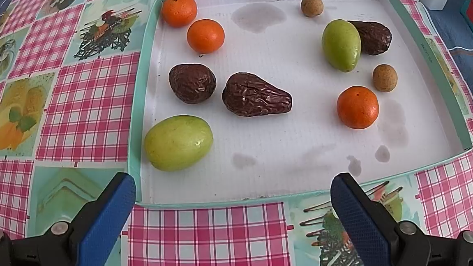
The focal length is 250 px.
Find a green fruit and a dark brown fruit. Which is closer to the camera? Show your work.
Green fruit: pixel (176, 142), depth ≈ 16.7 cm
Dark brown fruit: pixel (247, 96), depth ≈ 18.8 cm
Comparison: 16.7 < 18.8
Answer: green fruit
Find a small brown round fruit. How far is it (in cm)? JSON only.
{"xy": [384, 76], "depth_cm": 19.9}
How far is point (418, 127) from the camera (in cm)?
19.0
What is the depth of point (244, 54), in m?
0.243
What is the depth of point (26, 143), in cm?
21.3
